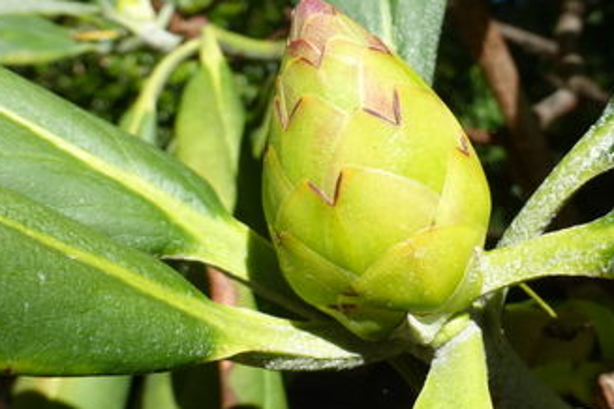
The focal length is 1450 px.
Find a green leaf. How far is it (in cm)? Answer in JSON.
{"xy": [211, 122], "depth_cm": 24.0}
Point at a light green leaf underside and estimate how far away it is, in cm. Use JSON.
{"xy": [14, 38], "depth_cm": 27.1}
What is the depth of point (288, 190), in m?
0.169
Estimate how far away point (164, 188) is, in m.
0.192
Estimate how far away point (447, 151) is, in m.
0.169
